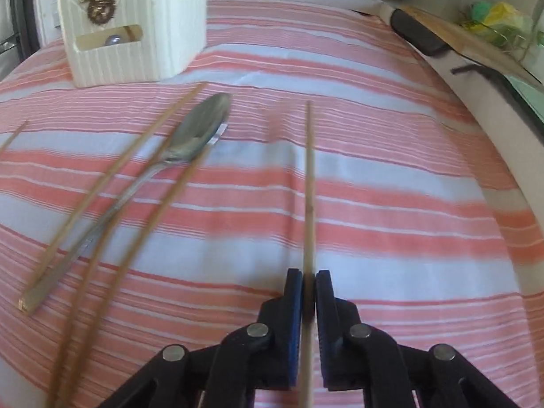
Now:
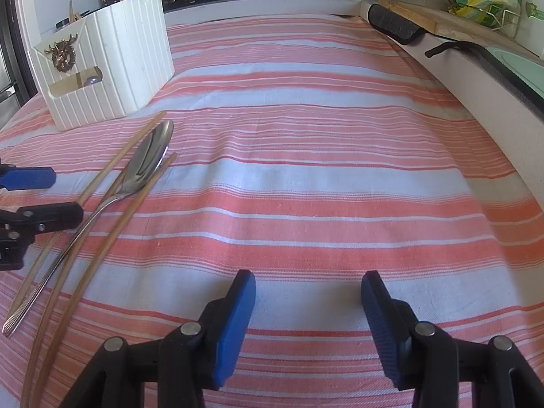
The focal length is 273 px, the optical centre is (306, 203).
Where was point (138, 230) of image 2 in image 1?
[196, 201]
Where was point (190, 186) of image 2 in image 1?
[251, 162]
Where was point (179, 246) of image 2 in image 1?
[249, 220]
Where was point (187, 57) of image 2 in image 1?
[217, 30]
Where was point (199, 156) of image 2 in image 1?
[252, 134]
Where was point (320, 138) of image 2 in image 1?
[365, 134]
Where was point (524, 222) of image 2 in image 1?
[522, 230]
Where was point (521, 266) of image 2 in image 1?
[519, 263]
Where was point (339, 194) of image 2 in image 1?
[387, 187]
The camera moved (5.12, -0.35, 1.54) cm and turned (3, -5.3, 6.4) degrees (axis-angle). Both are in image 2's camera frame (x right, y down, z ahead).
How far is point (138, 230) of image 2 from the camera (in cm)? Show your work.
In image 1: (196, 201)
Lens distortion: too large to triangulate
Estimated depth: about 14.0 cm
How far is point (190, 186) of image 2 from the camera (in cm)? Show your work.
In image 1: (251, 162)
Lens distortion: too large to triangulate
Estimated depth: about 16.2 cm
